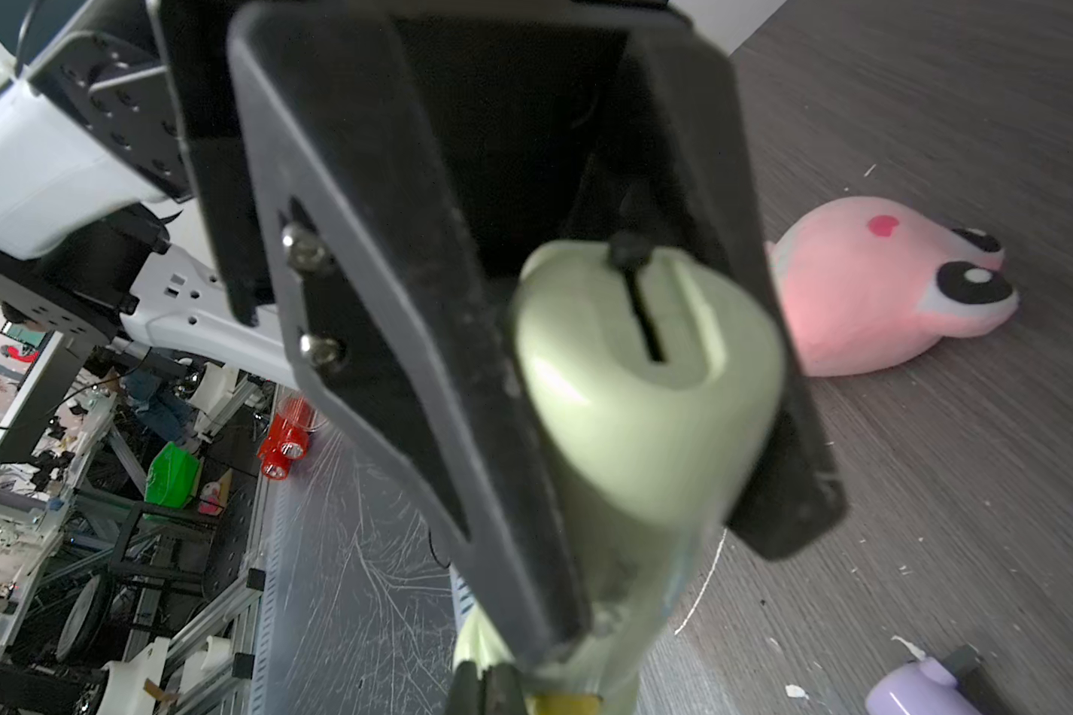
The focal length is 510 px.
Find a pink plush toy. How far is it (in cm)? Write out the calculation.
Location: (886, 282)
Opposite edges: (865, 197), (917, 354)
Size in pixels = √((917 - 865)² + (354 - 197)²) = 165 px
Real size ≈ 8.5 cm
Depth = focal length · real size / size in pixels = 510 · 8.5 / 165 = 26.3 cm
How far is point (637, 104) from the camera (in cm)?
8.6
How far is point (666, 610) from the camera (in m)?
0.079
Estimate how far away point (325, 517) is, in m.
0.734
